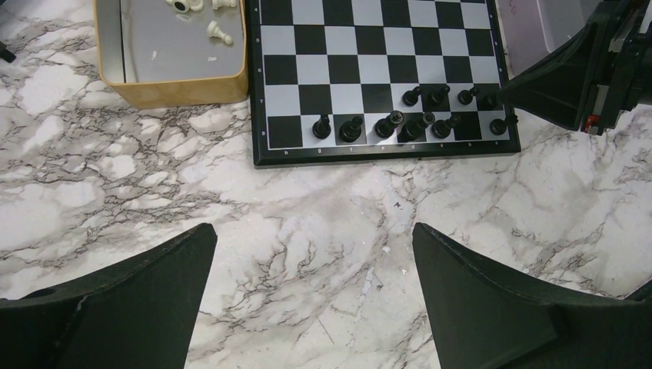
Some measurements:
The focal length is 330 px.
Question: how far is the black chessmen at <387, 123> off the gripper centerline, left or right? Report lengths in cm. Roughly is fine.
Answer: right: 6

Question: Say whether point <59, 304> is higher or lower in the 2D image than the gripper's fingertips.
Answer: lower

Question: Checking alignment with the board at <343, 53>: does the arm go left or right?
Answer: right

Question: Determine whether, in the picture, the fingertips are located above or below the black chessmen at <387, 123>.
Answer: below

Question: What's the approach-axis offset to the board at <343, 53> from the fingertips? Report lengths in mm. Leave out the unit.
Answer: 241

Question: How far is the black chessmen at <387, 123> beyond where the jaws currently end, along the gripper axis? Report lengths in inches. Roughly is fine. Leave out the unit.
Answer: 6

